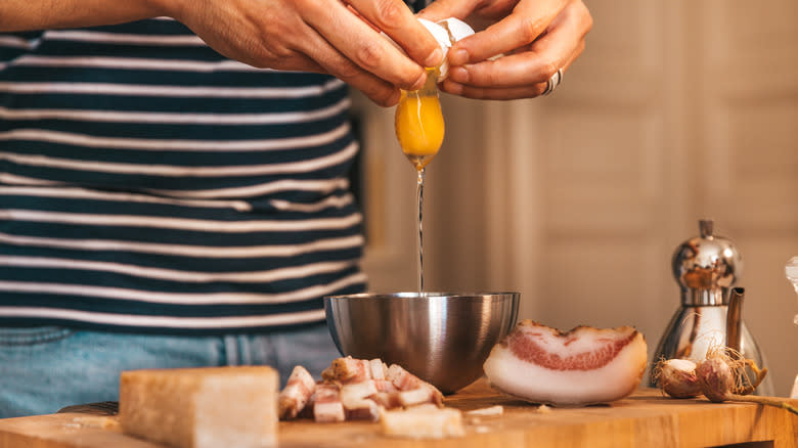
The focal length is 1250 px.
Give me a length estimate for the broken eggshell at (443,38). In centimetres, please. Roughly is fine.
about 7 centimetres

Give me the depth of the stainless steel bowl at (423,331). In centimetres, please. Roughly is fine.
about 96 centimetres

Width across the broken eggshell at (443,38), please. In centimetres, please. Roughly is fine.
about 5 centimetres

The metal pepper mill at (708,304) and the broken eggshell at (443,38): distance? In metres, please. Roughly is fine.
about 0.31 metres

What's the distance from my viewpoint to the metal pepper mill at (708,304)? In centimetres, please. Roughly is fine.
about 105 centimetres

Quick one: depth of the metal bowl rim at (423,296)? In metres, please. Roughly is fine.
about 1.00 metres

